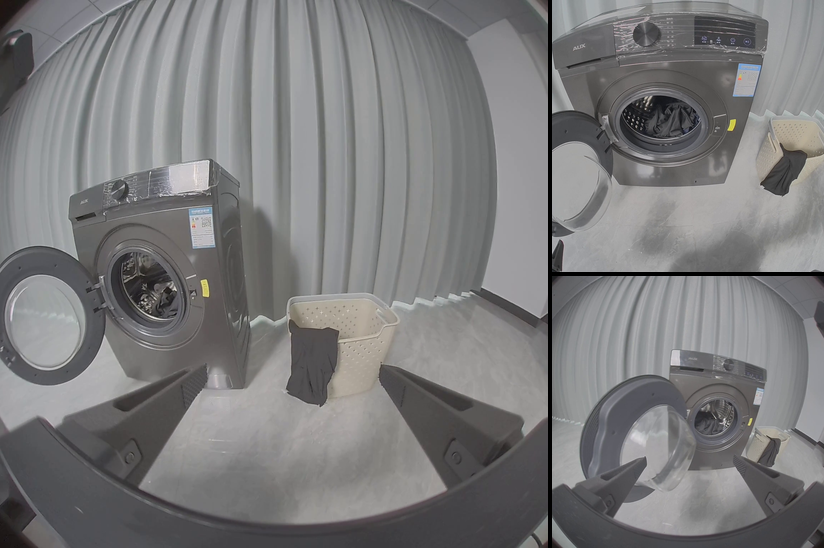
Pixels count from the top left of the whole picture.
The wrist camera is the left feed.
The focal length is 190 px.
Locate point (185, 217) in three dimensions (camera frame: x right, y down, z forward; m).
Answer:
(-0.243, -0.154, 0.472)

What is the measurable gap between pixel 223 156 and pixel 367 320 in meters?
1.097

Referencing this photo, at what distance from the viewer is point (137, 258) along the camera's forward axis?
834mm

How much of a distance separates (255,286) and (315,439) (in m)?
0.859

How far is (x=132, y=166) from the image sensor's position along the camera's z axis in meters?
0.838

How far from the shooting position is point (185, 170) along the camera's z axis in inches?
17.03

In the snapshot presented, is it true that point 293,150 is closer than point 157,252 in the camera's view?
No

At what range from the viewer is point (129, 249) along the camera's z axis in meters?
0.503

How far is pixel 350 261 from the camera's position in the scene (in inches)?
43.71

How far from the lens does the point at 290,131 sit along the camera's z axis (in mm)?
887

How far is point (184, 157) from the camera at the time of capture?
903mm

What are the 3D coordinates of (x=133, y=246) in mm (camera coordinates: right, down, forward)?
(-442, -83, 503)

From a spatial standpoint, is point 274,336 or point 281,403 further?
point 274,336

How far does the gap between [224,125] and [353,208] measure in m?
0.861

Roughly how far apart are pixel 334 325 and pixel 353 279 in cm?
47.1

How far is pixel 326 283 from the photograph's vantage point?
3.789 ft

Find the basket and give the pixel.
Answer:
(353, 336)

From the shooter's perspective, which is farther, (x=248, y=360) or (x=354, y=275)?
(x=354, y=275)
